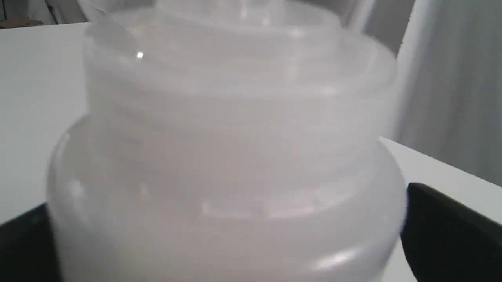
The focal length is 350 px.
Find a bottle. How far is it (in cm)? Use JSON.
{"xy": [225, 181], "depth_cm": 30.5}
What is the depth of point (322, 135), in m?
0.420
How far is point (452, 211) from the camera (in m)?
0.087
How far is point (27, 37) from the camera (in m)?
0.543
